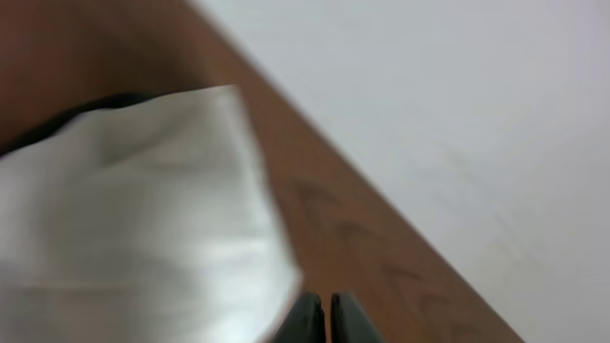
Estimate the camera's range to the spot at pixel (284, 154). I'd estimate 48.9 cm.
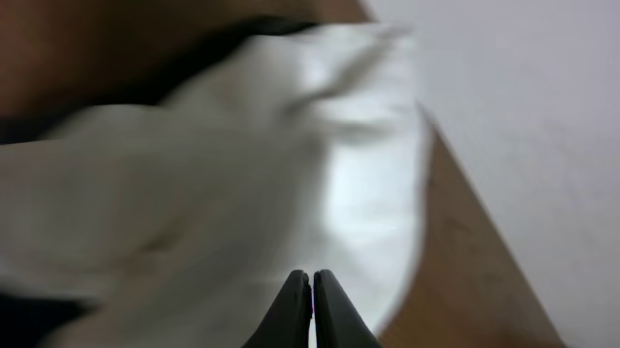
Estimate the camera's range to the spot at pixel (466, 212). I'd estimate 53.5 cm.
